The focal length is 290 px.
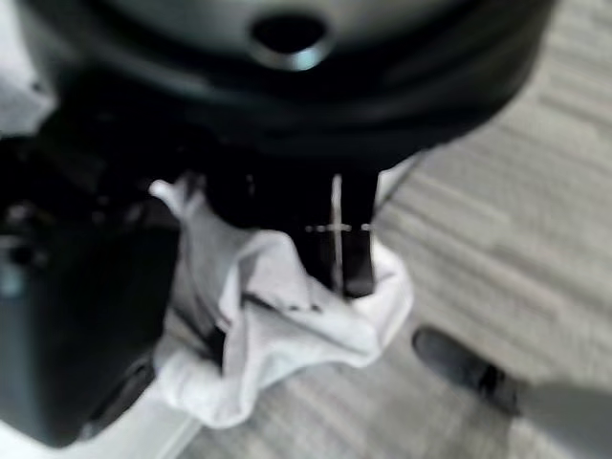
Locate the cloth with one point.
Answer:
(276,325)

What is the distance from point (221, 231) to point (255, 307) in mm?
29

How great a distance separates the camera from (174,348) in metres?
0.096

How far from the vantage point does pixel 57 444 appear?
6.1 cm

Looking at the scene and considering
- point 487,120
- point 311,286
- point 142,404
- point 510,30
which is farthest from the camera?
point 142,404

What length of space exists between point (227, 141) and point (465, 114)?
0.052 metres

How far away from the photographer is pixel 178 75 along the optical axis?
55 millimetres

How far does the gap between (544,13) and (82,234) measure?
92 mm

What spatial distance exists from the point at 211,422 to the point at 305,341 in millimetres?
38

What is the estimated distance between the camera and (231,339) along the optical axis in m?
0.098

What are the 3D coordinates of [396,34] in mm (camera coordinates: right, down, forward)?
(16, -35, 50)

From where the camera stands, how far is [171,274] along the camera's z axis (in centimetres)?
7.3

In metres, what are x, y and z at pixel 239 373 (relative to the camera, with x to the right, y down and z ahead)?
(-0.022, 0.044, 0.095)

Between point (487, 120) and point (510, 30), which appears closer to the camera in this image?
point (510, 30)

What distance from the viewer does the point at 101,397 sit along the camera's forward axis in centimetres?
6.8

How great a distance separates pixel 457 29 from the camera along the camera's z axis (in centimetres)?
4.4

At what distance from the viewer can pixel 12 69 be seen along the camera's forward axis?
139 mm

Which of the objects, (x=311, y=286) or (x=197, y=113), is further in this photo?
(x=311, y=286)
